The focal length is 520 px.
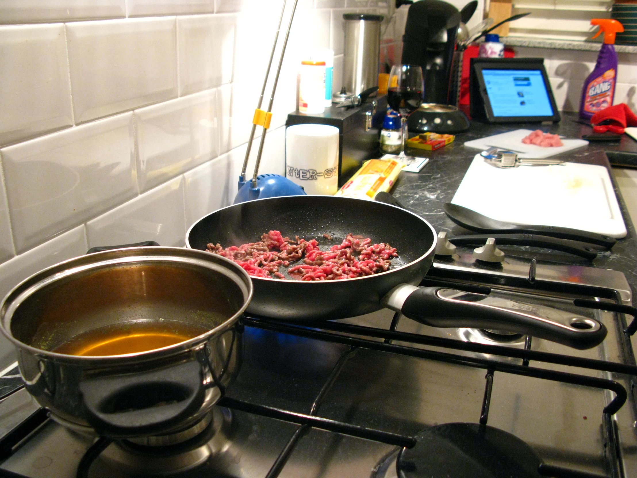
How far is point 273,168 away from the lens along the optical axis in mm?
1154

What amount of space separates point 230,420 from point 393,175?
863mm

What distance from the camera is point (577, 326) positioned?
45cm

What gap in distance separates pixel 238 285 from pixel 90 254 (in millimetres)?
151

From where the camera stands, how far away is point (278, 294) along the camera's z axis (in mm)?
549

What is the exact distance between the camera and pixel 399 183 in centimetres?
130

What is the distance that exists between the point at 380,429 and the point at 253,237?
435 millimetres

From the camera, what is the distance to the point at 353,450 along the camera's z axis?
47 cm

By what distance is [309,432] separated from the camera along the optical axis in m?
0.49

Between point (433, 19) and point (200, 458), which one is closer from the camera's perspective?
point (200, 458)

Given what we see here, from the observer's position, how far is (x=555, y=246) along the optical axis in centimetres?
88

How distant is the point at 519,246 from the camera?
940mm

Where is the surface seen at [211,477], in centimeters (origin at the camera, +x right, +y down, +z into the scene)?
(-9, 20, 44)

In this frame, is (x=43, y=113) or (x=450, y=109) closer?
(x=43, y=113)

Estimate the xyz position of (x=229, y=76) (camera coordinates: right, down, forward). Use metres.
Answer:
(-0.16, -0.29, 0.92)

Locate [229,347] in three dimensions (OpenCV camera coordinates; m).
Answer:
(-0.07, 0.09, 0.42)

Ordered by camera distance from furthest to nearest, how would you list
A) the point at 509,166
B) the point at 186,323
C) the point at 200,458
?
the point at 509,166
the point at 186,323
the point at 200,458

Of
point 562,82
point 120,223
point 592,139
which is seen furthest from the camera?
point 562,82

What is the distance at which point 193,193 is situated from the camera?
870mm

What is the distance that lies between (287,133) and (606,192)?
75cm

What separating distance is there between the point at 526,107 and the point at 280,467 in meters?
1.84

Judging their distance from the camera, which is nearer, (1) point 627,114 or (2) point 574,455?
(2) point 574,455

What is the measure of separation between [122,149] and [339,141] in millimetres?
598
